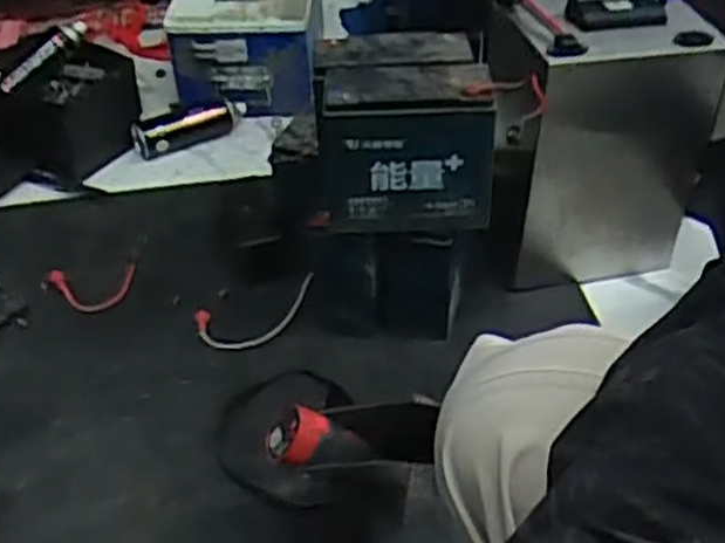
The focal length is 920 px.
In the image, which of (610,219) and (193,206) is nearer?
(610,219)

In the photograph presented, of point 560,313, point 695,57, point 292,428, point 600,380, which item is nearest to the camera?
point 600,380

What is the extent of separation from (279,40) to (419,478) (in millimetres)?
975

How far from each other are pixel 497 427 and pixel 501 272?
2.350 feet

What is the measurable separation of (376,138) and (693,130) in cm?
44.9

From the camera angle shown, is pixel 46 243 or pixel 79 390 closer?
pixel 79 390

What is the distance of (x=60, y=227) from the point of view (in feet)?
4.30

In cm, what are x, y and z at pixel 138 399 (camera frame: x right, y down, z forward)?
(-26.1, 15.0, 108.2)

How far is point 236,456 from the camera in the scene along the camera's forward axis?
3.305ft

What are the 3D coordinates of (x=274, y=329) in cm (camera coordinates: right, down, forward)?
(-10.6, 7.0, 112.1)

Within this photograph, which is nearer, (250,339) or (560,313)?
(250,339)

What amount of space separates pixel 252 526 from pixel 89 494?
20.7cm

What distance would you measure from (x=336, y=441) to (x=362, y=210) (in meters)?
0.29

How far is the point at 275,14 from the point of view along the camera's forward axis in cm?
153.1

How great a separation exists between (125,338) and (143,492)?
23.8 centimetres

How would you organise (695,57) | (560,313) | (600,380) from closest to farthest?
(600,380)
(695,57)
(560,313)

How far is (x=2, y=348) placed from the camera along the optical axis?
1111mm

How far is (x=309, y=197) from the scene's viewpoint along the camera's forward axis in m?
1.07

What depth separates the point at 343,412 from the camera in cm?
85.5

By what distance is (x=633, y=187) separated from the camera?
45.80 inches

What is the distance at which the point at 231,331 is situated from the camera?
3.745ft

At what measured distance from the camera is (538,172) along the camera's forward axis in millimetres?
1077

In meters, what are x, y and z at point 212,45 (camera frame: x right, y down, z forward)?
(-0.242, -0.365, 1.493)
